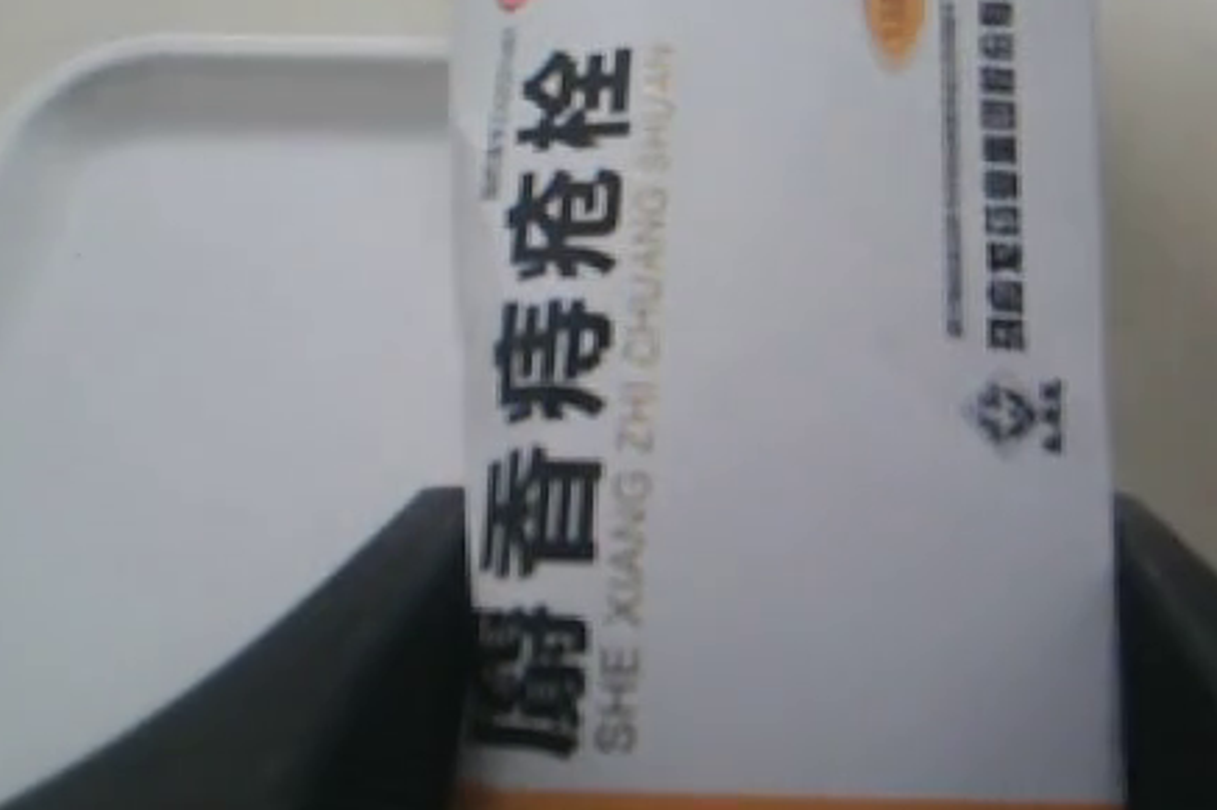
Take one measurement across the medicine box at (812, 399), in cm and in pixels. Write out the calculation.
Real size ≈ 5.1 cm
Endpoints: (466, 399), (1106, 399)
Size in pixels = 1106 - 466 = 640 px
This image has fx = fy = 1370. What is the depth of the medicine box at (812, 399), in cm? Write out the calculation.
Depth = focal length · real size / size in pixels = 1370 · 5.1 / 640 = 10.9 cm
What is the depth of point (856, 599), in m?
0.104
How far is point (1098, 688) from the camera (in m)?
0.100
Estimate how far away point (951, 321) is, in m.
0.109
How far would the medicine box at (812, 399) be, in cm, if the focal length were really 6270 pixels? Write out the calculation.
Depth = focal length · real size / size in pixels = 6270 · 5.1 / 640 = 50.0 cm
